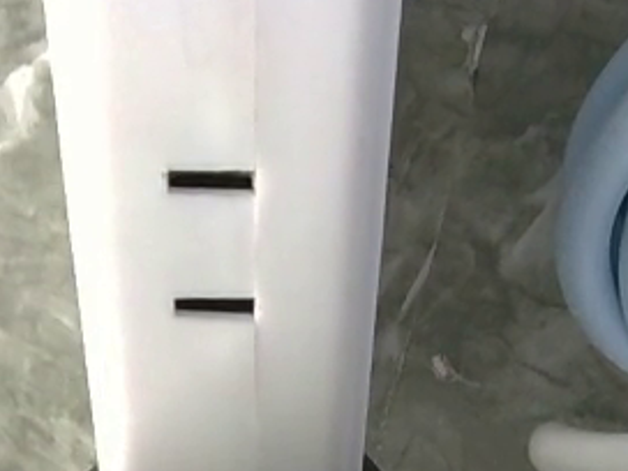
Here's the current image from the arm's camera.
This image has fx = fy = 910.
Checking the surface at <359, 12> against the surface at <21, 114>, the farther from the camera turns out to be the surface at <21, 114>.
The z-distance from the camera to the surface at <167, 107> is 83 millimetres.
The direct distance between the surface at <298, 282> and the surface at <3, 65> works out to 152 millimetres.
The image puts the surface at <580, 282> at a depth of 124 millimetres.
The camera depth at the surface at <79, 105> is 84 millimetres.
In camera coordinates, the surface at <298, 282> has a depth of 91 millimetres.
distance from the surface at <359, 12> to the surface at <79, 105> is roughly 26 millimetres
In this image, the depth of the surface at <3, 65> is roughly 217 millimetres.
